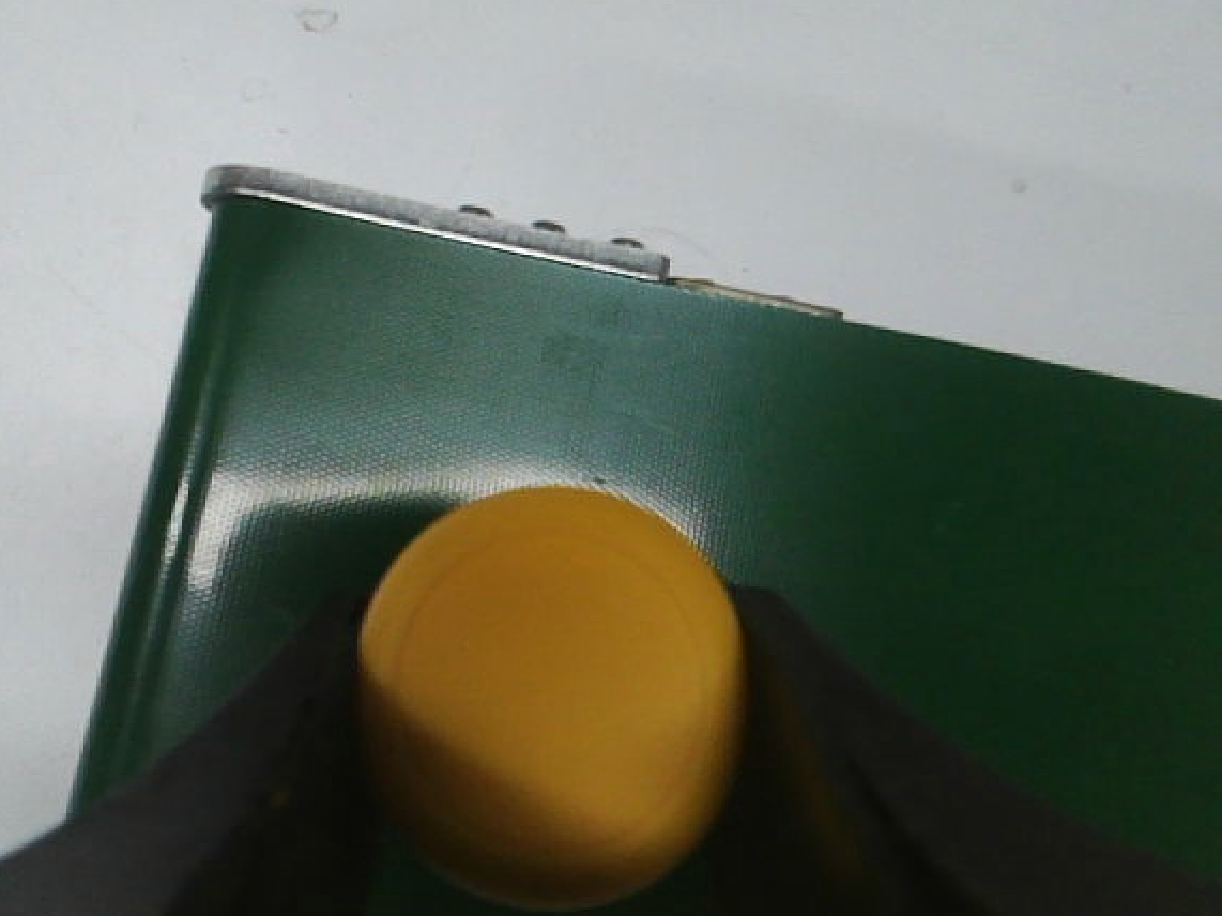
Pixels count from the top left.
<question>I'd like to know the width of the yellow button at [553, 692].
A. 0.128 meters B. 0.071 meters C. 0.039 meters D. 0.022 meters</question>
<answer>C</answer>
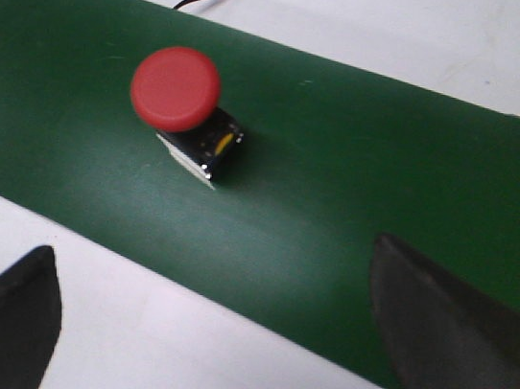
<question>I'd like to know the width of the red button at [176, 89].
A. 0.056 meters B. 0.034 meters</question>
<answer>B</answer>
